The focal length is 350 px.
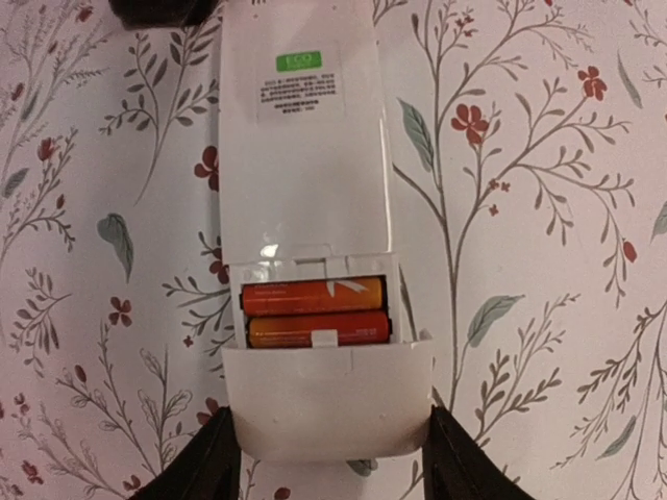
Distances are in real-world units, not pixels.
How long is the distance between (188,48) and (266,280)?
104mm

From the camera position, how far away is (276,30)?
0.107 metres

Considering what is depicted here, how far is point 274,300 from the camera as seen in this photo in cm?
10.6

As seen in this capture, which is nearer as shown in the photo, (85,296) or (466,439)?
(466,439)

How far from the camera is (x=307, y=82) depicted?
0.347 feet

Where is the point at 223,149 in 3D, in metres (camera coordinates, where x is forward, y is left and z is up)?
(0.107, 0.034, 0.030)

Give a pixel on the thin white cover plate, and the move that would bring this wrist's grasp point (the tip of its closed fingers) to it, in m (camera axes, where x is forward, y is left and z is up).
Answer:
(328, 401), offset (-0.009, 0.001, 0.013)

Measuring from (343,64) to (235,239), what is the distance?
6.6 centimetres

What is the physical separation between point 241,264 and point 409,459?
95 mm

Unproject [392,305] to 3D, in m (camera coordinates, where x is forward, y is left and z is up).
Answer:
(0.106, -0.019, -0.018)

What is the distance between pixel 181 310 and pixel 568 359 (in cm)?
15.2

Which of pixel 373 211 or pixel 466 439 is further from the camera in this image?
pixel 373 211

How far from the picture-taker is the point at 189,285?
4.78 inches

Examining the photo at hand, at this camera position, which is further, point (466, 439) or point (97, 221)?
point (97, 221)

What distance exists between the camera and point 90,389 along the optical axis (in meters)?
0.121

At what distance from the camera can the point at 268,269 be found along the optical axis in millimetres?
105

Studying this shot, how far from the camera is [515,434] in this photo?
115mm

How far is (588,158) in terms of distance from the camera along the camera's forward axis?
0.392ft

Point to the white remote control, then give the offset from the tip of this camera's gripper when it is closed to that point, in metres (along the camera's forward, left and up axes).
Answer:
(302, 135), offset (0.013, 0.009, 0.086)
